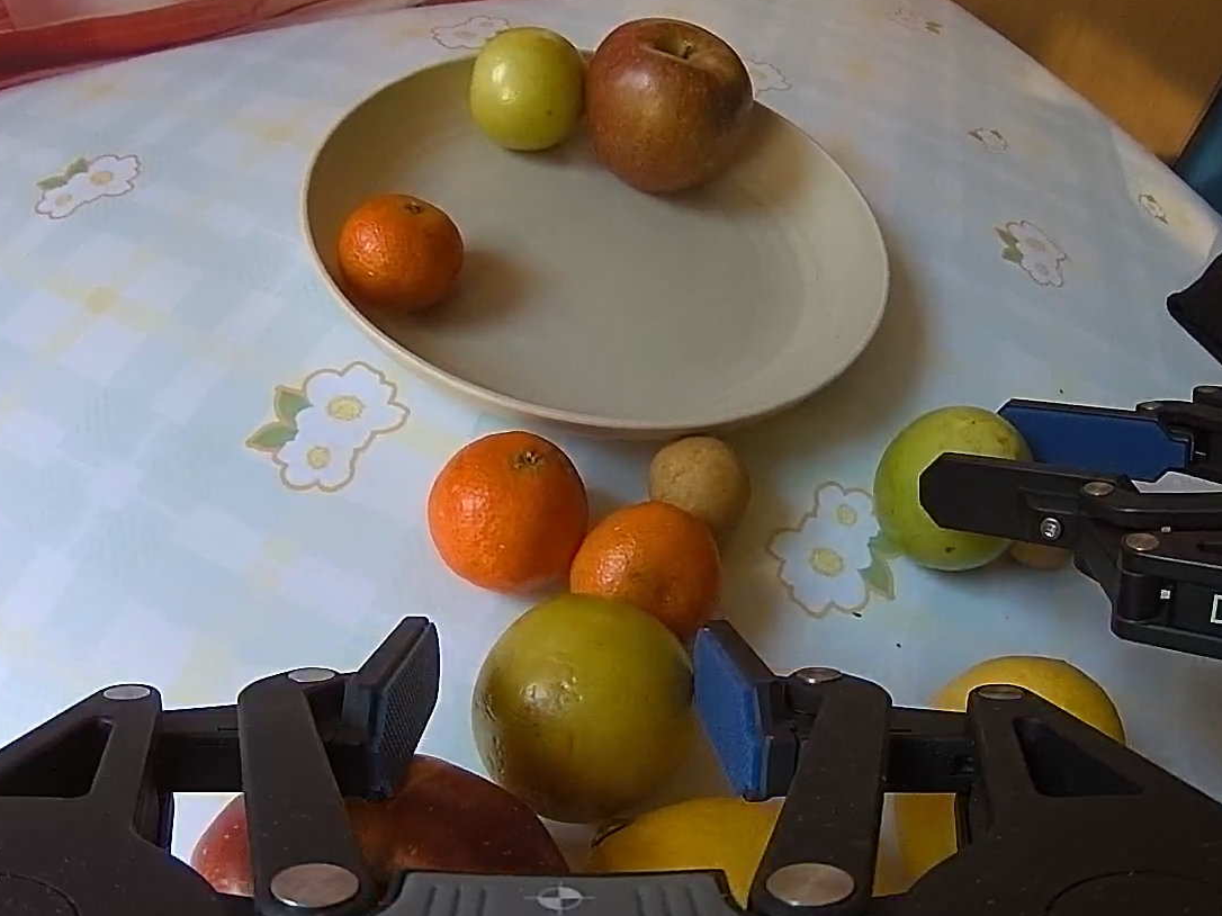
If the red apple near (x=422, y=826) started tipping sideways toward the red-brown apple near (x=670, y=102), which side of the red apple near (x=422, y=826), right or left as the camera sees it, would need a brace? right
In the OpenGL convention, where the camera looks down the negative z axis, which object has the more negative z value, the red apple near (x=422, y=826) or the red-brown apple near (x=670, y=102)? the red-brown apple
Which direction, right or left from the camera's perspective, does the yellow-green orange near (x=585, y=708) travel if someone pushes it directly away from the tangerine near (x=400, y=249)? right
In a depth map from this camera where larger values mean farther, would the small green apple near (x=526, y=86) have a larger value than the yellow-green orange near (x=585, y=708)? yes
In a mirrored copy of this image, which would be further left, the tangerine near (x=400, y=249) or the red-brown apple near (x=670, y=102)? the red-brown apple
If the red apple near (x=422, y=826) were dragged vertically to the bottom of the photo, would the bottom-right quarter contain it? no
